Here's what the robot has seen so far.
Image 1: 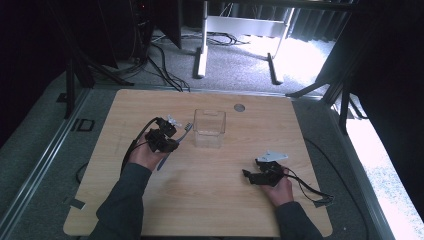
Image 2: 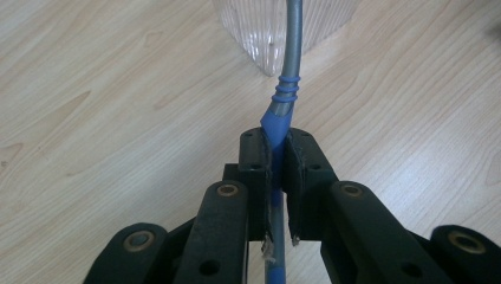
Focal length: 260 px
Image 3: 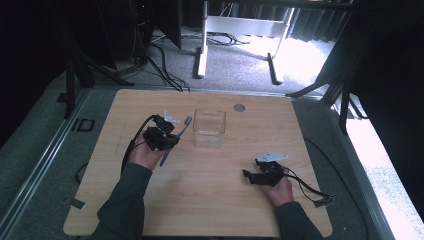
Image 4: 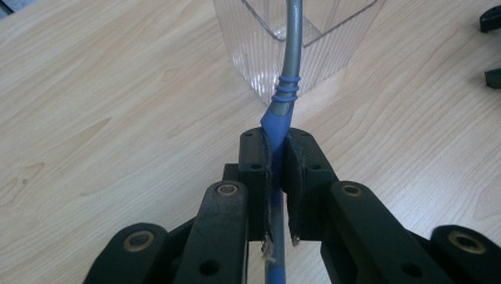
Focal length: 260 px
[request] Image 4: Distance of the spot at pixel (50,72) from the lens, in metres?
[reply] ~0.270 m
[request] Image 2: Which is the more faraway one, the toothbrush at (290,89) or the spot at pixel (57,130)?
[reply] The spot at pixel (57,130)
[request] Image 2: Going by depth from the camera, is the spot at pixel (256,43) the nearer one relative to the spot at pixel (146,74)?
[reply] Yep
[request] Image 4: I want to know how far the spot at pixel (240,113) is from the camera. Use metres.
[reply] ~0.247 m
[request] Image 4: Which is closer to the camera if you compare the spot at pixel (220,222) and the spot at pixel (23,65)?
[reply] The spot at pixel (220,222)
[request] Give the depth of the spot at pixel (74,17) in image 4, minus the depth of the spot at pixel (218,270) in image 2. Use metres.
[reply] 0.244 m
